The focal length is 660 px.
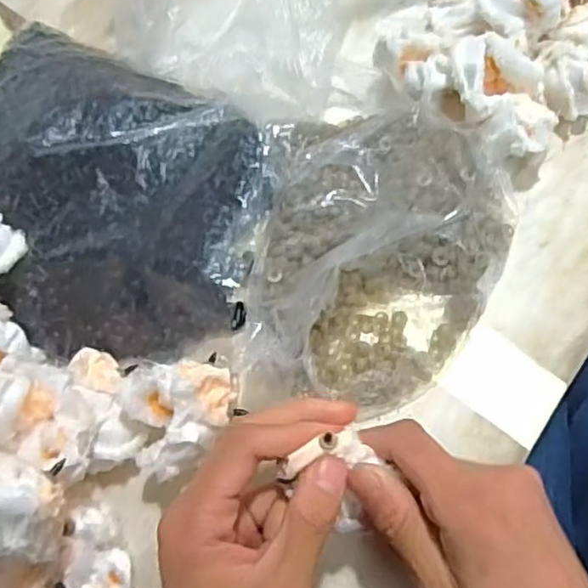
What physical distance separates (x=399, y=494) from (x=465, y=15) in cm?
30.5

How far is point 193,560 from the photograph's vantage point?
0.28 meters

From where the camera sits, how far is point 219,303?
39.5 cm

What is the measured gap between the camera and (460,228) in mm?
372

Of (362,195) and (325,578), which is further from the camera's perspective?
(362,195)

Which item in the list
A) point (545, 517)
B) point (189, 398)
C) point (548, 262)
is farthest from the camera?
point (548, 262)

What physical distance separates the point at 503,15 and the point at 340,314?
0.21 meters

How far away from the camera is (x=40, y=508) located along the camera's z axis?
294mm

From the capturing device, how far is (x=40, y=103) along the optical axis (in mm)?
406

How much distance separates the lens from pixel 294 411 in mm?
317

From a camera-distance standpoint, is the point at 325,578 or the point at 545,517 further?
the point at 325,578

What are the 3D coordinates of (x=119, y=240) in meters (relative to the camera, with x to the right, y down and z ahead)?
(-0.098, -0.031, 0.386)

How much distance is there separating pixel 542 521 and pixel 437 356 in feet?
0.38

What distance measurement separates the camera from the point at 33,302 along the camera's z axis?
0.39m

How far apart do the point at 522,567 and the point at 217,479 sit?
13.1 centimetres

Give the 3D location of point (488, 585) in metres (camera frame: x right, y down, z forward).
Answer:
(0.078, 0.116, 0.260)

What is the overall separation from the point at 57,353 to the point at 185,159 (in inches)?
5.21

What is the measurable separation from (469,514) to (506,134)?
0.22 m

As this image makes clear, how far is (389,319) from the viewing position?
1.249ft

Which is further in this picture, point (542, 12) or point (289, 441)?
point (542, 12)

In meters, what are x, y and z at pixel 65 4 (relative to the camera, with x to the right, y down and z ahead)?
(-0.163, -0.209, 0.485)

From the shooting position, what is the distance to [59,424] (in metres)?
0.33

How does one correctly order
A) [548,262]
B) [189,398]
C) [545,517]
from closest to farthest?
[545,517] → [189,398] → [548,262]
